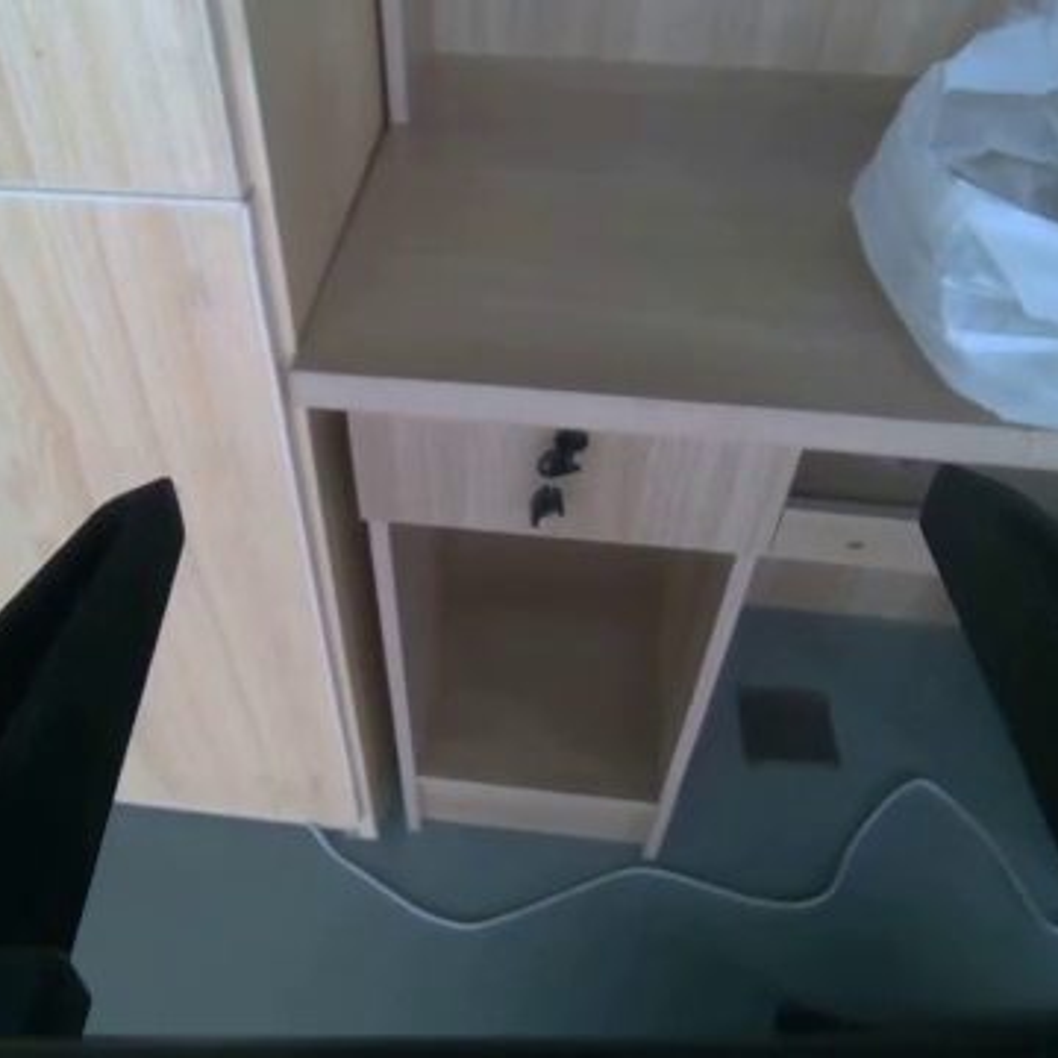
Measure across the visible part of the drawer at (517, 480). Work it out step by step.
Actual size ≈ 28.5 cm
Edge pixels: (356, 468), (781, 500)
Apparent size = √((781 − 356)² + (500 − 468)²) = 426 px
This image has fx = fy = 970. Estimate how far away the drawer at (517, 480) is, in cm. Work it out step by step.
Distance from the camera = focal length × actual size / apparent size = 970 × 28.5 / 426 = 64.9 cm
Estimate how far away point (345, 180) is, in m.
0.68
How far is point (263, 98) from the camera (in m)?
0.49
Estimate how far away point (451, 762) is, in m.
1.04
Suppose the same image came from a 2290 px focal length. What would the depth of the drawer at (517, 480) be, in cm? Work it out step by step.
Distance from the camera = focal length × actual size / apparent size = 2290 × 28.5 / 426 = 153.2 cm
